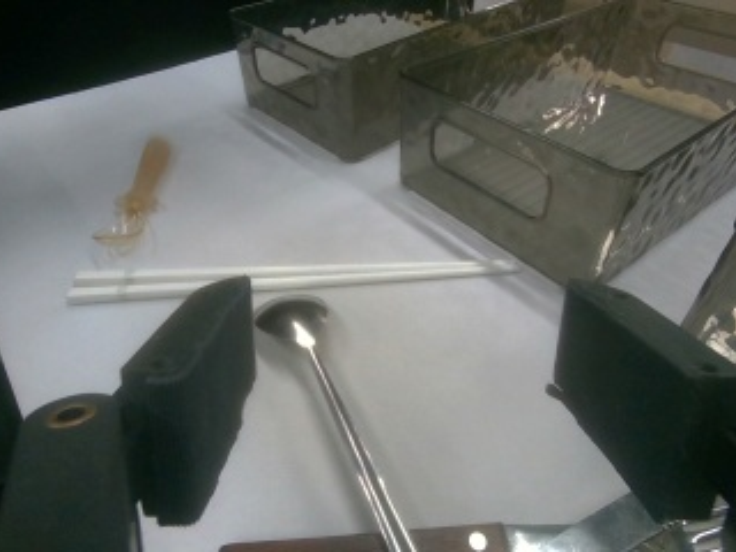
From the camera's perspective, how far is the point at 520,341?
0.803ft

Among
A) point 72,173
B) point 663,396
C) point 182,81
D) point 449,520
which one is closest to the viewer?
point 663,396

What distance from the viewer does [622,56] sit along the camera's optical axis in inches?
17.10

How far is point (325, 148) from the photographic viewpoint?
0.382 metres

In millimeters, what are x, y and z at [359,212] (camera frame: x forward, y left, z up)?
(325, 5, 41)

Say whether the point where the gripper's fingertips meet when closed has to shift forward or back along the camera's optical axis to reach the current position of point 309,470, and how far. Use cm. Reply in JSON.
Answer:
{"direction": "forward", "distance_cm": 8.6}

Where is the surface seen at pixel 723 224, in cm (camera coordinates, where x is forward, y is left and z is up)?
(30.9, -21.9, 3.2)

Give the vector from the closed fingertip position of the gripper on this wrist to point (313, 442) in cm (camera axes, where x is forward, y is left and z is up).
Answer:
(9.5, 3.0, -6.3)

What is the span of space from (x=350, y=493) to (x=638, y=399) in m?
0.140

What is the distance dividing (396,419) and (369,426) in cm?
1.2

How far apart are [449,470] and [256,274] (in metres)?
0.149

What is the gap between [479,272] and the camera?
280 millimetres

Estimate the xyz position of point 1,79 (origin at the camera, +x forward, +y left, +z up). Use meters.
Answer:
(0.979, 0.732, 0.393)

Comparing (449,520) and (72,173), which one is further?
(72,173)

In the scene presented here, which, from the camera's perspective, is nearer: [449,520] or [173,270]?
[449,520]

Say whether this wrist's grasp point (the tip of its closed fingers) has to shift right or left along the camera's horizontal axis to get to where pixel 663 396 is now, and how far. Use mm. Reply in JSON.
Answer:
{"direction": "right", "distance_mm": 36}

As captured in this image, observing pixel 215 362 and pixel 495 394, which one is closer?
pixel 215 362

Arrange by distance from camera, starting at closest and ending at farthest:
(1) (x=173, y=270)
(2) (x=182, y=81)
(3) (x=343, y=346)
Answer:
(3) (x=343, y=346) < (1) (x=173, y=270) < (2) (x=182, y=81)

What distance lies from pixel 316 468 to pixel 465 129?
0.186 meters

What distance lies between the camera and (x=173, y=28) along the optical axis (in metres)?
1.067

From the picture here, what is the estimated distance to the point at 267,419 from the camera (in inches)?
8.46

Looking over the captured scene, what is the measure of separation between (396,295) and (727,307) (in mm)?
146

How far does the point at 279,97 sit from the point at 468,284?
228mm

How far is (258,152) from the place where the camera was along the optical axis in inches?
15.06

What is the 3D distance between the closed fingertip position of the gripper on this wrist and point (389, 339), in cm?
13.7

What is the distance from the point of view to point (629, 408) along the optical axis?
8.0 cm

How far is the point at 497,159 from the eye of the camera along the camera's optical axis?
26.5 cm
